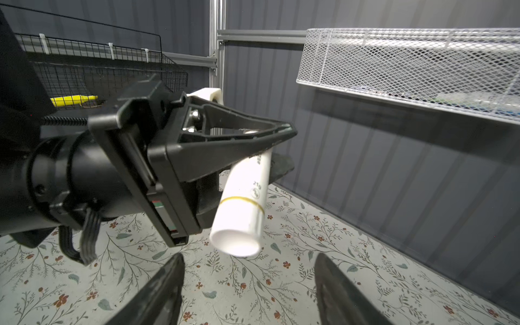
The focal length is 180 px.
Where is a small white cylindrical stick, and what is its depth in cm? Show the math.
Location: (242, 208)
Edges: (221, 198), (265, 204)
Size in pixels = √((265 - 221)² + (204 - 198)²) = 44 px
True size ≈ 2.3 cm
Distance from the camera = focal length · true size / size in pixels = 180 · 2.3 / 44 = 9.4 cm
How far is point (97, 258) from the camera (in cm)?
38.8
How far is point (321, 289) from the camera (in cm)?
8.5
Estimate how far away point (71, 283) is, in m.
0.342
